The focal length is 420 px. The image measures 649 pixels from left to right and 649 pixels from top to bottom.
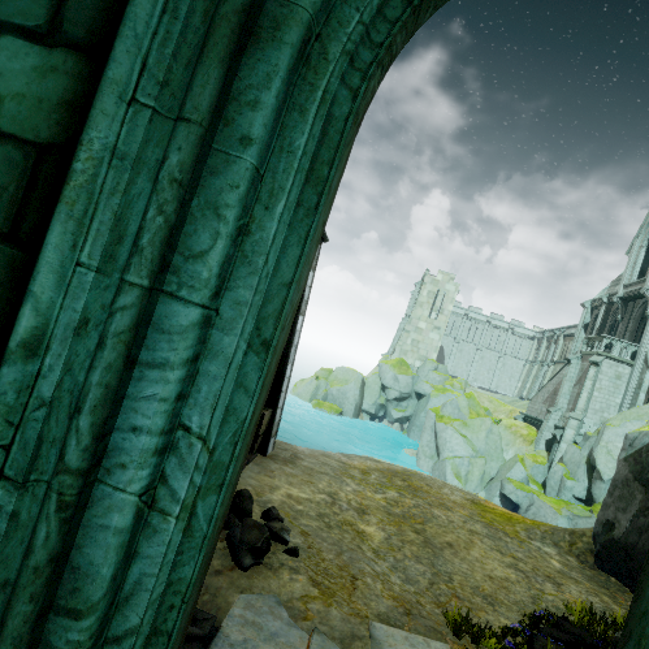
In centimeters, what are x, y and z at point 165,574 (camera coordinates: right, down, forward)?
(-47, 75, 122)

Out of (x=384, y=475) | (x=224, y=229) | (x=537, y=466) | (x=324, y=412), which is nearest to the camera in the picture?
(x=224, y=229)

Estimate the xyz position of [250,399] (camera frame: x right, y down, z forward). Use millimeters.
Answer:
(-228, 237, 1291)

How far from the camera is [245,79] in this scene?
1.21m

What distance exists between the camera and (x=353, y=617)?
511 centimetres

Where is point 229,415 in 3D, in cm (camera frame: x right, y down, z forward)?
(-29, 28, 128)

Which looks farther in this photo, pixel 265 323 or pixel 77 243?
pixel 265 323

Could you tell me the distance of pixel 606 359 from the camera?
30765mm

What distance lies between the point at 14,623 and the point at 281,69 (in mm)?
1589

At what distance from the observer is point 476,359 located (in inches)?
2589

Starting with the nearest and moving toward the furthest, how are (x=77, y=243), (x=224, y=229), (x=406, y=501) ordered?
(x=77, y=243), (x=224, y=229), (x=406, y=501)

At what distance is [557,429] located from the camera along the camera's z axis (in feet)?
105

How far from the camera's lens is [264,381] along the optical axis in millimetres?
1307

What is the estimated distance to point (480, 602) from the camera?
6778 mm

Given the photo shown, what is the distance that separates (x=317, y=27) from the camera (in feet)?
4.19

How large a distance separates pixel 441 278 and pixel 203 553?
5701cm

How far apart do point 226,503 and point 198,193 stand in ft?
3.16

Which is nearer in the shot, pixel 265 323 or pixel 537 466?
pixel 265 323

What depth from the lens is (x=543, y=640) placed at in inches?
222

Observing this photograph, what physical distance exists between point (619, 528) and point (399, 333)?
51.0 meters

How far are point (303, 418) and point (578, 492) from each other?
2879 cm

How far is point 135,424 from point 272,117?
94 cm

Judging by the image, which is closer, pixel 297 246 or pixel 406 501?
pixel 297 246
